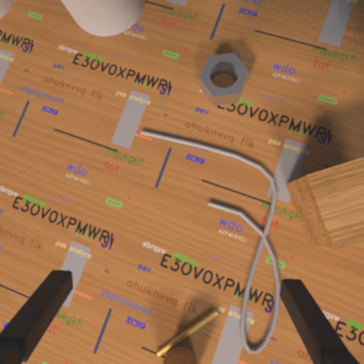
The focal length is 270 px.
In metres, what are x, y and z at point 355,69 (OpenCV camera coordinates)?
(0.160, -0.103, 0.243)

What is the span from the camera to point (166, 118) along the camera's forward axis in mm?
259

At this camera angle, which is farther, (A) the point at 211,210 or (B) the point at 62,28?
(B) the point at 62,28

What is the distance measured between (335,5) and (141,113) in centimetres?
21.2

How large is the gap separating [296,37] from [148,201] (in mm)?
209

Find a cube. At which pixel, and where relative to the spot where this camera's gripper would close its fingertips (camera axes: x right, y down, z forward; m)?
(349,203), offset (0.115, -0.023, 0.077)

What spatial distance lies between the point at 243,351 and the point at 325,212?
0.137 m

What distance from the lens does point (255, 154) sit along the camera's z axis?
0.801 ft

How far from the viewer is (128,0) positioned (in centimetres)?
25.0

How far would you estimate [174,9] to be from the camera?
0.893ft

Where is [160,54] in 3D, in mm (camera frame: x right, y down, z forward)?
(-21, -126, 268)

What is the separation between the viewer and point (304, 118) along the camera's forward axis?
0.243 metres

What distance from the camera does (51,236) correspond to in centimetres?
25.7

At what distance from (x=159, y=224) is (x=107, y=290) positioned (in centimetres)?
7.6

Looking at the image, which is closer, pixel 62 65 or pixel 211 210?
pixel 211 210

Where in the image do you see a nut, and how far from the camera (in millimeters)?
(223, 67), 247 millimeters

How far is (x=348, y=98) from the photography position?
0.240 metres

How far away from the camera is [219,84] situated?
257mm
